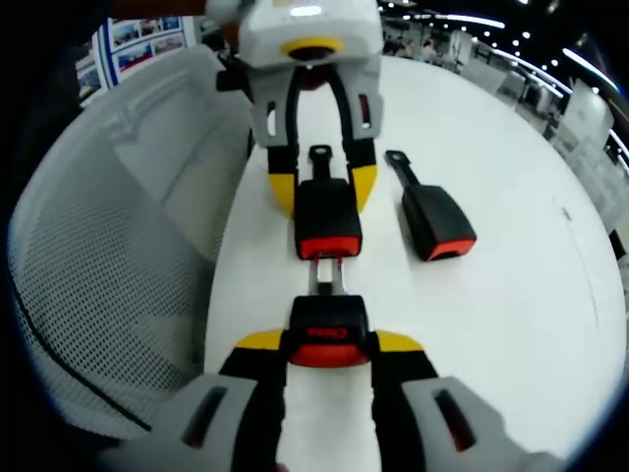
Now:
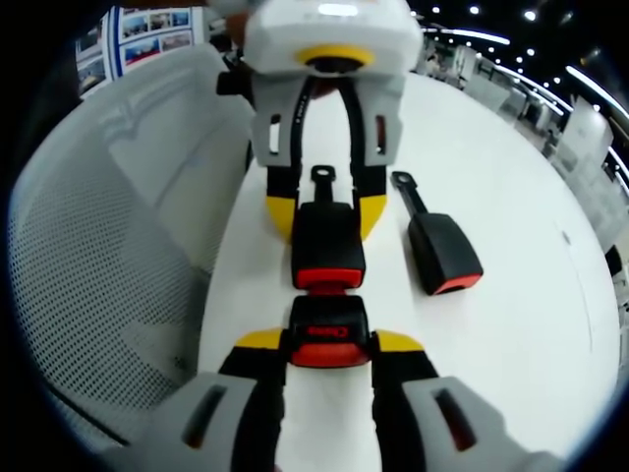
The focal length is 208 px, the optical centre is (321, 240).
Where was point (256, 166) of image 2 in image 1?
[257, 151]
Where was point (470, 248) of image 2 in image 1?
[462, 215]
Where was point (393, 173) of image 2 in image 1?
[387, 152]
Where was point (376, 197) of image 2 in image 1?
[367, 167]
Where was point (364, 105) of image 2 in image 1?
[346, 86]
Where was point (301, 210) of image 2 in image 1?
[301, 187]
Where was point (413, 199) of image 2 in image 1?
[406, 174]
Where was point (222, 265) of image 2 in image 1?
[228, 242]
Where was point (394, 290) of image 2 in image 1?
[390, 257]
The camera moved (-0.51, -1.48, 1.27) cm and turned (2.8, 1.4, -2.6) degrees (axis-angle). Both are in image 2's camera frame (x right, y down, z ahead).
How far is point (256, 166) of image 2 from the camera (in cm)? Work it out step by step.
Same point in image 1: (257, 151)
Lens distortion: too large to triangulate
Depth ≈ 24.0 cm
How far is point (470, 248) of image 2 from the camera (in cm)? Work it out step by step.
Same point in image 1: (462, 215)
Lens distortion: too large to triangulate
Depth ≈ 14.2 cm
